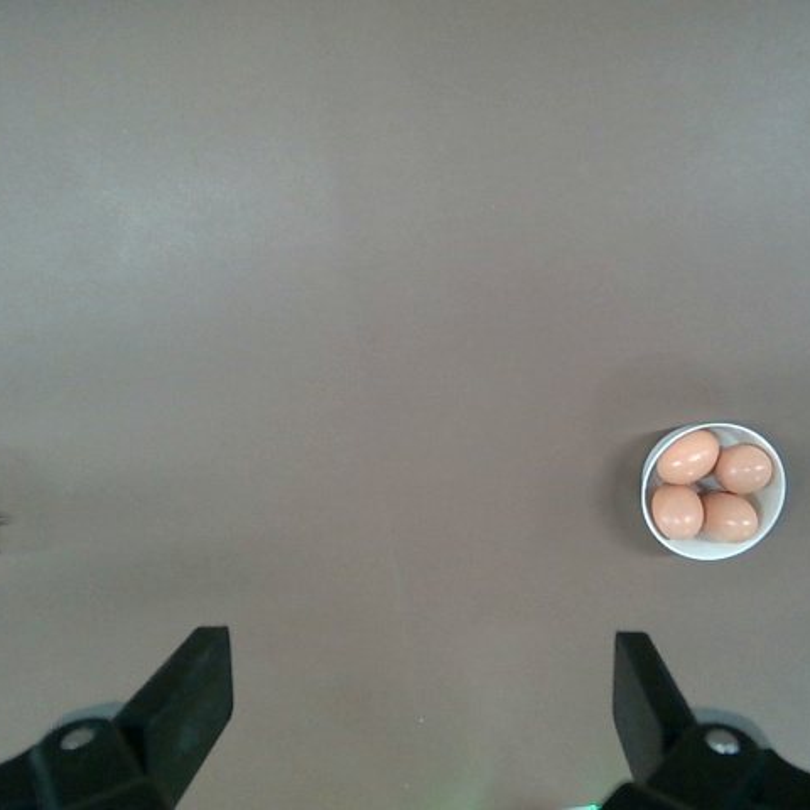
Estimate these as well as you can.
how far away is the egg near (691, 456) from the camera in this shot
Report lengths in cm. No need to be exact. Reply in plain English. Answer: The range from the camera to the egg near (691, 456) is 53 centimetres.
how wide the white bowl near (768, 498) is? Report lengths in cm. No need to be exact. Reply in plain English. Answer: A gripper closing on the white bowl near (768, 498) needs an opening of about 12 centimetres.
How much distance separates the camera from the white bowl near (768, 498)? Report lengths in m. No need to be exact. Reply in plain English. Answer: In this image, the depth of the white bowl near (768, 498) is roughly 0.54 metres.
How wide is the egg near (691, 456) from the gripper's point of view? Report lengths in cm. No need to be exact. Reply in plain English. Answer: The true width of the egg near (691, 456) is 3 centimetres.
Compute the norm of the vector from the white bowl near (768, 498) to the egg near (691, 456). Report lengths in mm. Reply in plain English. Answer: The white bowl near (768, 498) and the egg near (691, 456) sit about 79 millimetres from each other.
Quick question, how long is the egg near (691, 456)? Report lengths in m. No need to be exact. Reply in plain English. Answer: Measured end to end, the egg near (691, 456) is approximately 0.05 metres.
